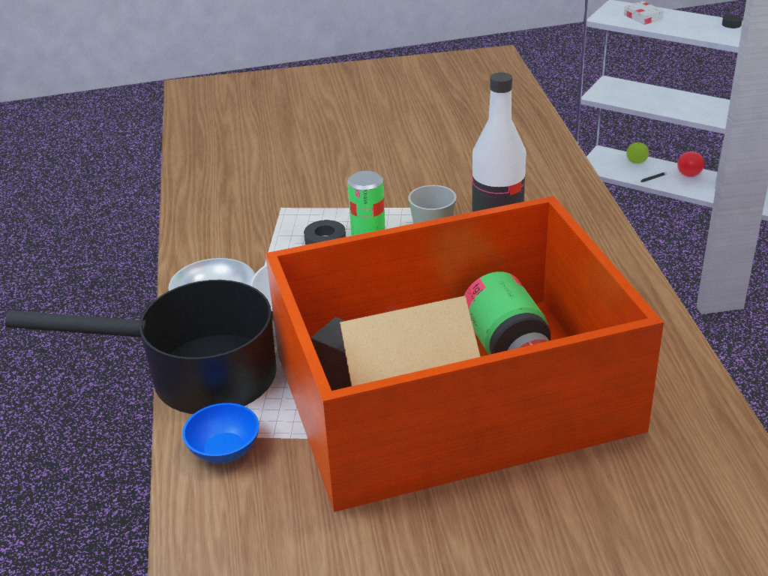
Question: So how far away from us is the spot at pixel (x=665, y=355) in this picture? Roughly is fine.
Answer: 1.4 m

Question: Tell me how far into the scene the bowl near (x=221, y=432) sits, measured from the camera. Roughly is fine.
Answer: 1.3 m

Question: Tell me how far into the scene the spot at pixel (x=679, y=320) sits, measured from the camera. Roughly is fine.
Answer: 1.5 m

